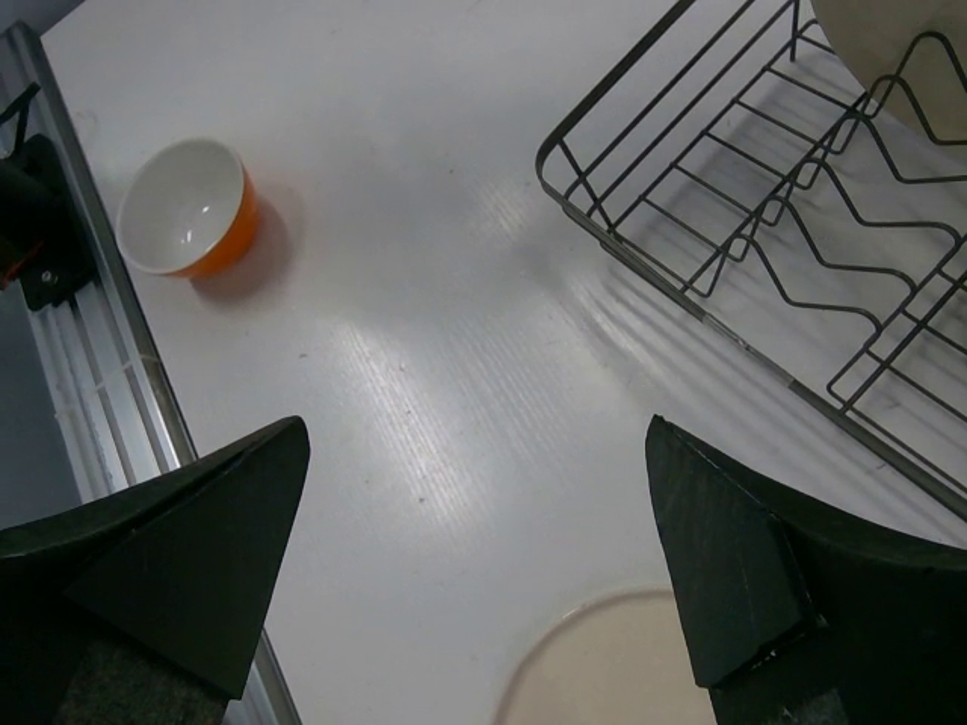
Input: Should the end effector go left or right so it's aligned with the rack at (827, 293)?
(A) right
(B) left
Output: (A) right
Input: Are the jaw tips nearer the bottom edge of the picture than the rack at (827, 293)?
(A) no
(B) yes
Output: (B) yes
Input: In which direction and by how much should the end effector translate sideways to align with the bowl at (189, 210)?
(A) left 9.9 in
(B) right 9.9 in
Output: (A) left 9.9 in
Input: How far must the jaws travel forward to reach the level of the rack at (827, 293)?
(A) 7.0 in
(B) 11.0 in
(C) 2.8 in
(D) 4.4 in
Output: (A) 7.0 in
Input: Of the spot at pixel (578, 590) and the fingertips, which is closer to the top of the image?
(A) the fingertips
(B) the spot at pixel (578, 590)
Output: (A) the fingertips
